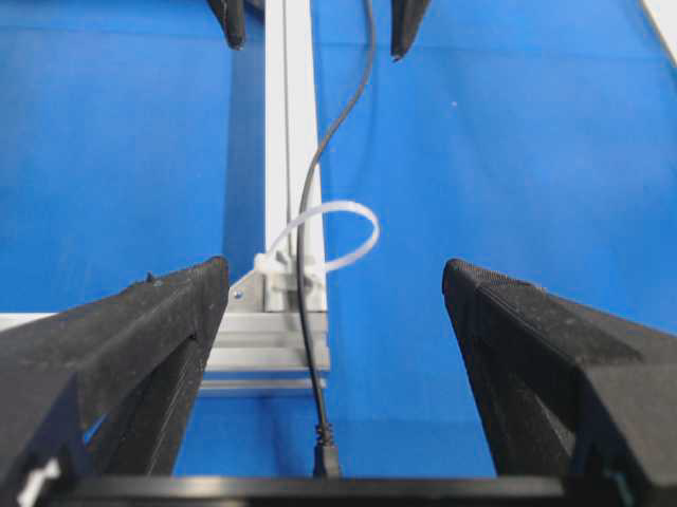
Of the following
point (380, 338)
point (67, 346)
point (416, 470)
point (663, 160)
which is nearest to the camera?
point (67, 346)

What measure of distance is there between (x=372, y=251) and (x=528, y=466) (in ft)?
0.848

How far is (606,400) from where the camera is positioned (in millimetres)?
76

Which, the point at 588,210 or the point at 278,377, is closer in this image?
the point at 278,377

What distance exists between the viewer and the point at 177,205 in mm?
374

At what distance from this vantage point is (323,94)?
0.444 m

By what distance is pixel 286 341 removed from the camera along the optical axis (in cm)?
30.1

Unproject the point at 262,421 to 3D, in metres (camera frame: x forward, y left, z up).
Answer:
(0.304, 0.029, -0.078)

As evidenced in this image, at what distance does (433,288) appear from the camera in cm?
35.9

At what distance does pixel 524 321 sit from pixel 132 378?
0.195 feet

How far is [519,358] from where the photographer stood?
10.5 cm

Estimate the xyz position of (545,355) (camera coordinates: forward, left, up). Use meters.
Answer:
(0.093, -0.030, -0.015)

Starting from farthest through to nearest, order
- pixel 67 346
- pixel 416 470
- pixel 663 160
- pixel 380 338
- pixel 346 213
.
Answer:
pixel 663 160 → pixel 346 213 → pixel 380 338 → pixel 416 470 → pixel 67 346

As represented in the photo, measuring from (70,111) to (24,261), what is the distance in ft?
0.373

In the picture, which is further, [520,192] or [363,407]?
[520,192]

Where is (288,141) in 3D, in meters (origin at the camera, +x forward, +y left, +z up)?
(0.374, 0.021, 0.060)

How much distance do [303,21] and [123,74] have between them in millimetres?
122

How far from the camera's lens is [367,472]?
295 millimetres

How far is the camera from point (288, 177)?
357mm

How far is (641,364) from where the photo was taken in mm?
82

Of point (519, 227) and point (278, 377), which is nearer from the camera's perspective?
point (278, 377)

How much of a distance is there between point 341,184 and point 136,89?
0.484 ft

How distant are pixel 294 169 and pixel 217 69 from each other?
0.130 m
